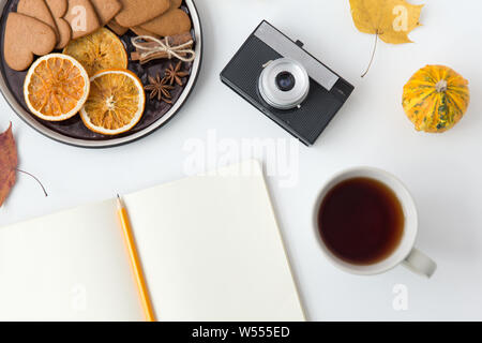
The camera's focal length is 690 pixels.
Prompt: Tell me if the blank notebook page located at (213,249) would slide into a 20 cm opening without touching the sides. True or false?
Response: True

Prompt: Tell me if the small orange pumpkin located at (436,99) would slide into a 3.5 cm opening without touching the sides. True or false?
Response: False

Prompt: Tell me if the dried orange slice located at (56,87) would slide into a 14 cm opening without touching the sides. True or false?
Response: True

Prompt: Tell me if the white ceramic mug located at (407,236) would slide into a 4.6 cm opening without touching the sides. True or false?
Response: False

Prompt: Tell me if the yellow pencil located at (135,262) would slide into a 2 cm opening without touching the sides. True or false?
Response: True

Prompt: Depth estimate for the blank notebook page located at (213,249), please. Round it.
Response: Roughly 65 cm

